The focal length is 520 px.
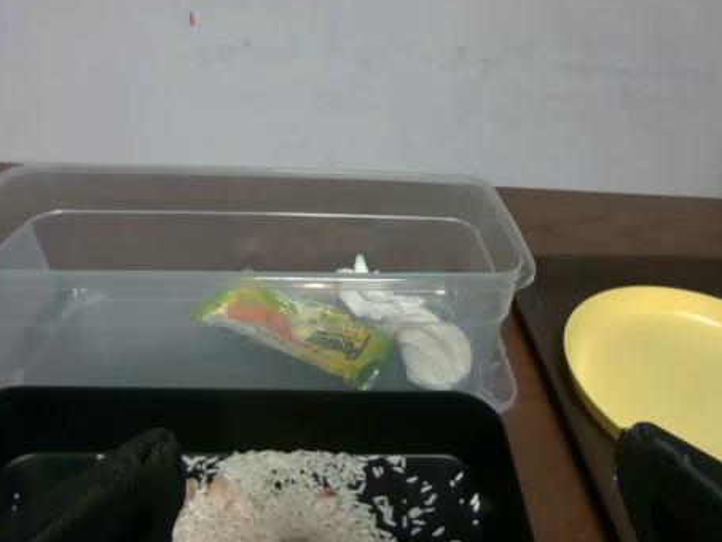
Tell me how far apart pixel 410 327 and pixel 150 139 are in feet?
1.49

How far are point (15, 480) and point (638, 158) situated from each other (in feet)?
2.05

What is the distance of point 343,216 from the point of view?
0.38 metres

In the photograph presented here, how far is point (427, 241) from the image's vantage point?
0.39m

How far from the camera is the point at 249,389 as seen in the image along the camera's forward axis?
0.893 feet

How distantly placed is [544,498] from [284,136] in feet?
1.51

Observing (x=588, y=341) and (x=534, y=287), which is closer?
(x=588, y=341)

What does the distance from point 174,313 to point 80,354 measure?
6.3 centimetres

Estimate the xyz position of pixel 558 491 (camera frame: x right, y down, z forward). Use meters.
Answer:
(0.104, 0.116, 0.264)

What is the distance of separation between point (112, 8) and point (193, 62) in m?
0.09

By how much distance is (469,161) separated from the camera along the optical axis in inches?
23.26

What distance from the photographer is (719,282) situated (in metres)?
0.43

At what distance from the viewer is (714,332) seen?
367 millimetres

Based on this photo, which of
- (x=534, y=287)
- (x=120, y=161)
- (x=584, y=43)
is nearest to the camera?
(x=534, y=287)

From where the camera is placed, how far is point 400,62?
0.54 metres

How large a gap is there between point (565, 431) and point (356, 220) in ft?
0.65

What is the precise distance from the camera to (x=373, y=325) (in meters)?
0.28

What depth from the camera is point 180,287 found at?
258 millimetres

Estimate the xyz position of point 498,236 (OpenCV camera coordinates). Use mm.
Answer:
(82, -21, 305)

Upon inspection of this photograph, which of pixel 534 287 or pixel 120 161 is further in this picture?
pixel 120 161

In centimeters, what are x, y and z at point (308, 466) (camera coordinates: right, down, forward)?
(-2.7, 10.3, 27.5)

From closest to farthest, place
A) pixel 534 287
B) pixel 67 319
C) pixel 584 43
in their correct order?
1. pixel 67 319
2. pixel 534 287
3. pixel 584 43

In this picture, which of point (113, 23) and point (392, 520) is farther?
point (113, 23)
